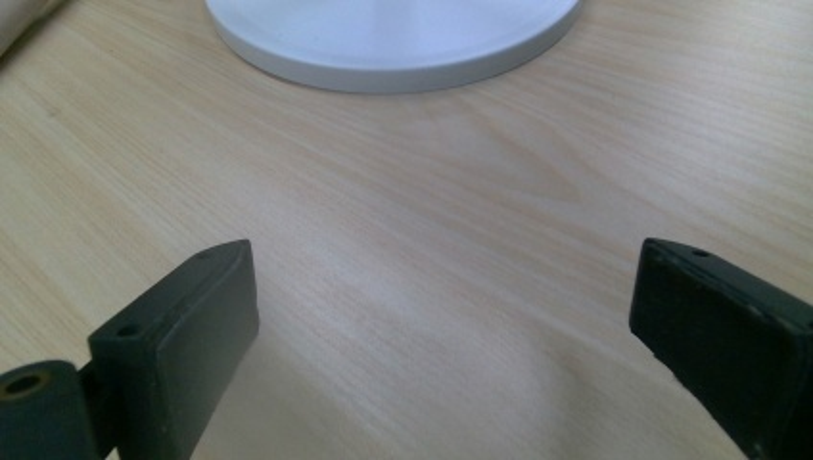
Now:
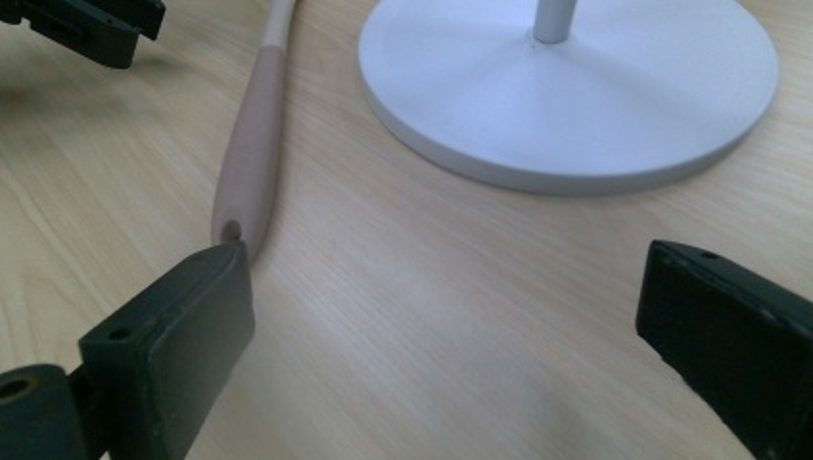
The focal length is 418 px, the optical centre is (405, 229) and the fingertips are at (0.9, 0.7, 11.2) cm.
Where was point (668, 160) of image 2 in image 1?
[480, 52]
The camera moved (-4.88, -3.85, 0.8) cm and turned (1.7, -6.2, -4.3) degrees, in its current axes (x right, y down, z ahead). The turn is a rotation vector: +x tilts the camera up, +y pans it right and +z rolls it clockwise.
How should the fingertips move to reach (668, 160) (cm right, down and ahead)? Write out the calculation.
In image 1: (480, 52)
Lens distortion: small
With the camera's turn undone = (480, 52) rotated by (-1.7, 6.2, 4.3) degrees = (540, 70)
Disparity in x = 540 - 668 = -128 px
Pixels from centre = 540 - 405 = 135 px
Depth = (focal length × move right - pixels from centre × move ahead) / disparity = (418 × (-4.88) - 135 × 0.8) / (-128) = (-2039.84 - 108) / (-128) = -2147.84 / (-128) = 16.8 cm
Right of the camera = (x - centre x) × depth / focal length = (668 - 405) × 16.8 / 418 = 10.6 cm
Down from the camera = (y - centre y) × depth / focal length = (160 - 229) × 16.8 / 418 = -2.8 cm
Offset = (right, down, depth) - fingertips = (10.6, -2.8, 16.8) - (0.9, 0.7, 11.2) = (9.7, -3.5, 5.6) cm
Would closing now pinch that exact spot? no
